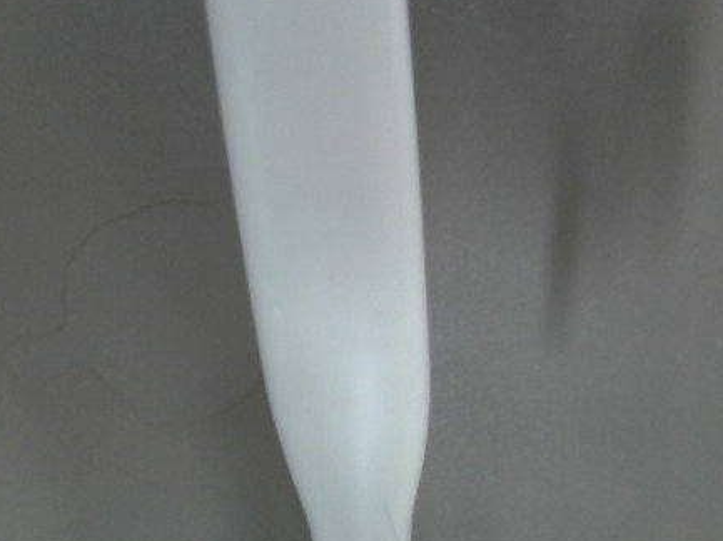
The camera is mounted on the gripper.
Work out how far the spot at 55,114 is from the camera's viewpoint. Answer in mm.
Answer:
209 millimetres
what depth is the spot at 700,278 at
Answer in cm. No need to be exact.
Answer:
22 centimetres
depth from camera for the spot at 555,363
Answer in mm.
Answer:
228 millimetres
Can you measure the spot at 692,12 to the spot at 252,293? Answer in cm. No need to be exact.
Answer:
13 centimetres
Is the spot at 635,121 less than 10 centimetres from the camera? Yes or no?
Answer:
No
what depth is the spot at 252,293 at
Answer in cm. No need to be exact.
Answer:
18 centimetres
